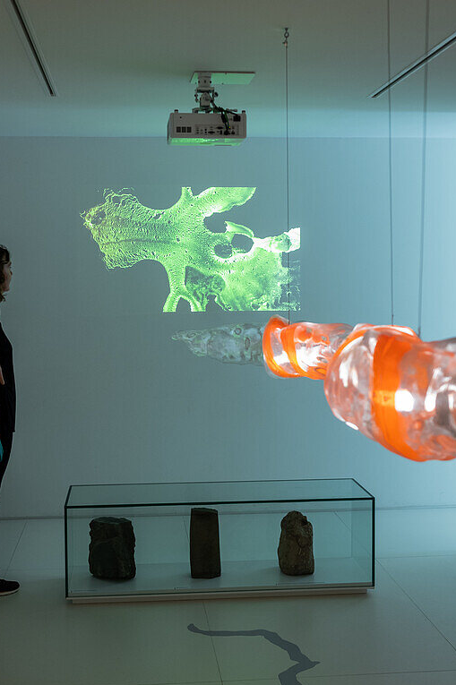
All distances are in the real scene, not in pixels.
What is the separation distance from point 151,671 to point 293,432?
2916 millimetres

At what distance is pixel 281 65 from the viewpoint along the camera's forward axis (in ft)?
13.3

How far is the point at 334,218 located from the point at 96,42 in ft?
10.1

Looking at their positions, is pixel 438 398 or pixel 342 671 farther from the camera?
pixel 342 671

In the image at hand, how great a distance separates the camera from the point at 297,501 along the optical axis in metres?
4.58

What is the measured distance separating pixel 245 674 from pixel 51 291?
333 centimetres

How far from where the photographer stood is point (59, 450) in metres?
6.24

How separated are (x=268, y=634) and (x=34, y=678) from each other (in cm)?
108

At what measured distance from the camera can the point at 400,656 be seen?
12.6 feet

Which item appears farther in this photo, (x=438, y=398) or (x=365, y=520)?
(x=365, y=520)

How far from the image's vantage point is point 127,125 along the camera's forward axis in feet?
18.5

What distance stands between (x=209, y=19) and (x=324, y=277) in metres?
3.31

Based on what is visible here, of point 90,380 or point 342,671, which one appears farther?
point 90,380

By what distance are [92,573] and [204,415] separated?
1982 millimetres

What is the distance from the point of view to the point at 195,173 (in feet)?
20.4

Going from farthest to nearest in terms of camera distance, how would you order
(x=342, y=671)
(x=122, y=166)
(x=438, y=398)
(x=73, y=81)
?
(x=122, y=166), (x=73, y=81), (x=342, y=671), (x=438, y=398)

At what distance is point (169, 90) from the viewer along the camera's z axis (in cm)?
459

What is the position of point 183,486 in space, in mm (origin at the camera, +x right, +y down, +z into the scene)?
(-243, 782, 4766)

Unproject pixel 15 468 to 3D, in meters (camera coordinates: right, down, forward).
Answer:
(-1.50, 0.89, 6.21)

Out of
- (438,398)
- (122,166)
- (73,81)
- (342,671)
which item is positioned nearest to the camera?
(438,398)

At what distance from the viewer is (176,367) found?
6302mm

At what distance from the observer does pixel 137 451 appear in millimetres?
6291

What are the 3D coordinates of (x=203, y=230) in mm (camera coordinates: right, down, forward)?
(-173, -801, 6248)
